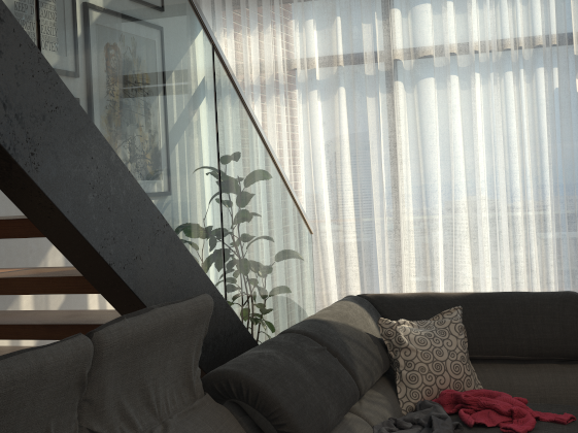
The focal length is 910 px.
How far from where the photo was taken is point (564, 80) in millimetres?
5081

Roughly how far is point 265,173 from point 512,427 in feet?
4.23

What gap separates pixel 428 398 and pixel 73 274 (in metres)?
1.51

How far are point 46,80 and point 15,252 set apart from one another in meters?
2.05

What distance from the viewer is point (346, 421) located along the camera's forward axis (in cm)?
298

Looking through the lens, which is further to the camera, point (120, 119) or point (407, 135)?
point (407, 135)

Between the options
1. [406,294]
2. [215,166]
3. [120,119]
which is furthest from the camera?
[406,294]

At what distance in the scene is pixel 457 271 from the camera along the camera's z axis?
546 cm

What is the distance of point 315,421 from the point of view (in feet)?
8.59

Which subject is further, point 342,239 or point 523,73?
point 342,239

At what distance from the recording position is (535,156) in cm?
517

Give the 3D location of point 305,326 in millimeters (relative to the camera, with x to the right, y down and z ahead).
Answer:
(58, 385, 3248)

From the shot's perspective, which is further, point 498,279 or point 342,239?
point 342,239

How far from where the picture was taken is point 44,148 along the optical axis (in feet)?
6.63

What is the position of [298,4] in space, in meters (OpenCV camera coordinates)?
(0.06, -1.29, 5.51)

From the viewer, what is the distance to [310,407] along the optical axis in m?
2.64

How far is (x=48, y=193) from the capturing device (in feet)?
6.66

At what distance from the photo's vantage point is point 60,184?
2076mm

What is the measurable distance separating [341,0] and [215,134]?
8.69 ft

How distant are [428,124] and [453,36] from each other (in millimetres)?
544

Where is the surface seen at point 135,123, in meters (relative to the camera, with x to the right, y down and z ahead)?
(-0.43, -0.26, 2.53)

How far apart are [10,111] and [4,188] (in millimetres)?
197

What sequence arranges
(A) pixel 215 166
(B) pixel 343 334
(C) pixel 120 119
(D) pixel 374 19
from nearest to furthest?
1. (C) pixel 120 119
2. (A) pixel 215 166
3. (B) pixel 343 334
4. (D) pixel 374 19
